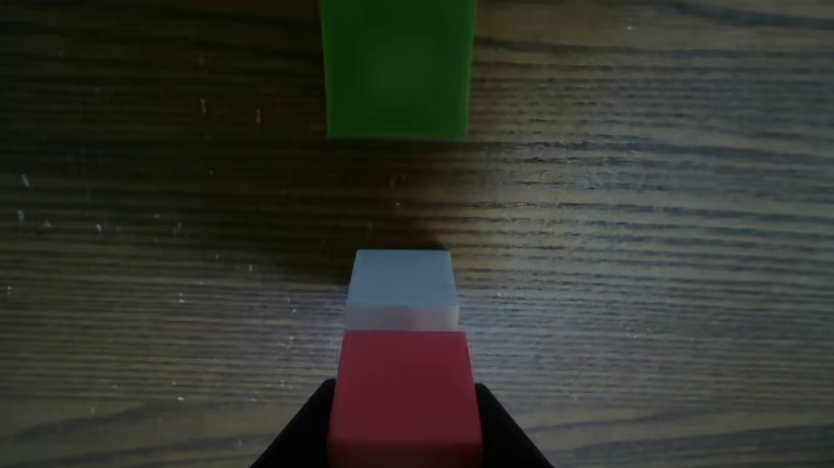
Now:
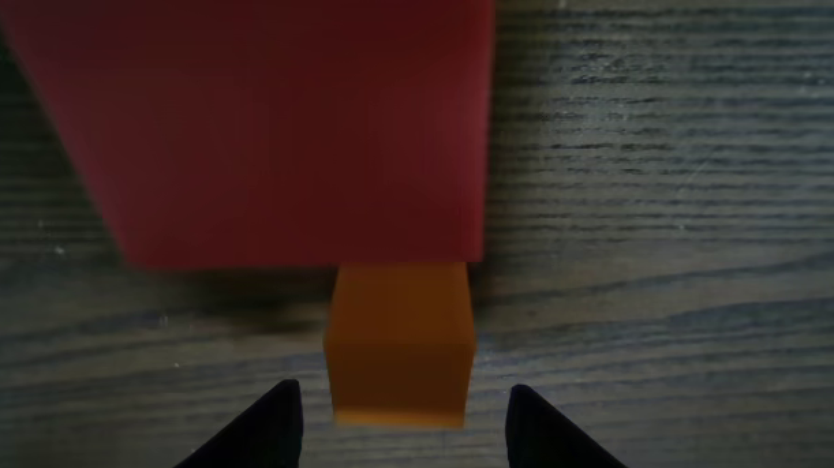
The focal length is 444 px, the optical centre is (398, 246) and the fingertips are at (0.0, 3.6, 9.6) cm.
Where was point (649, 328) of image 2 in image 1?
[563, 455]
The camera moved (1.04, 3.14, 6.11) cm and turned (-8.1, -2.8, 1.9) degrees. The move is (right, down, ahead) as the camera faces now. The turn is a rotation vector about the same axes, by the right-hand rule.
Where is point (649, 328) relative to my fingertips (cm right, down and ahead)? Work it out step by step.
Same point in image 1: (563, 455)
Lens distortion: small
Without the rotation = (563, 455) rotated by (8.1, 2.8, -1.9) degrees = (584, 380)
Shift in x = 584 - 649 = -65 px
Pixels from centre = 584 - 398 = 186 px
Depth = (focal length * move right - pixels from centre * move ahead) / shift = (444 * 1.04 - 186 * 6.11) / (-65) = (461.76 - 1136.46) / (-65) = -674.7 / (-65) = 10.4 cm
Right of the camera = (x - centre x) * depth / focal length = (649 - 398) * 10.4 / 444 = 5.9 cm
Down from the camera = (y - centre y) * depth / focal length = (328 - 246) * 10.4 / 444 = 1.9 cm
Offset = (right, down, depth) - fingertips = (5.9, 1.9, 10.4) - (0.0, 3.6, 9.6) = (5.9, -1.7, 0.8) cm
Between the fingers? no
